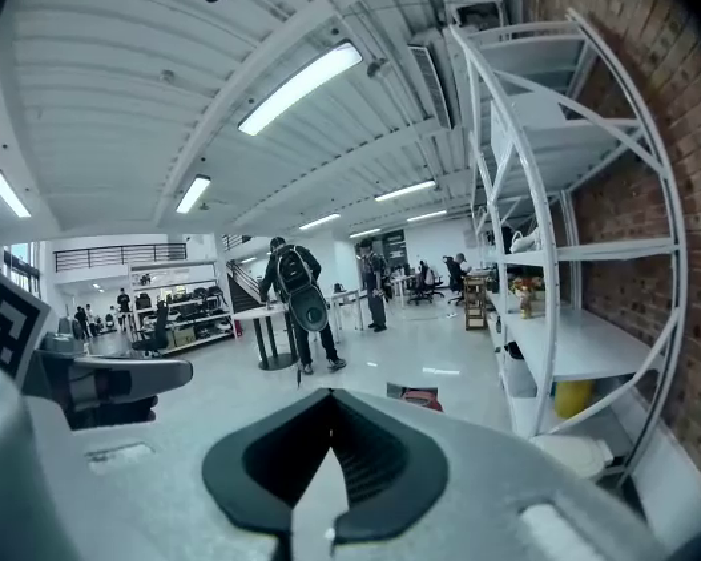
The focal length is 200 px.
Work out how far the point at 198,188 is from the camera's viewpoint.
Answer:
208.2 centimeters
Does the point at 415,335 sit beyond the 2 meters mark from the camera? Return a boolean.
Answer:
true
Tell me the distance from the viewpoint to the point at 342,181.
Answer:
370.6 centimeters
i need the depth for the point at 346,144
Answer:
256.8 centimeters
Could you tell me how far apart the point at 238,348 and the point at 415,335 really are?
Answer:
297.6 centimeters
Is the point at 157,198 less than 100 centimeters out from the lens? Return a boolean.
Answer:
false
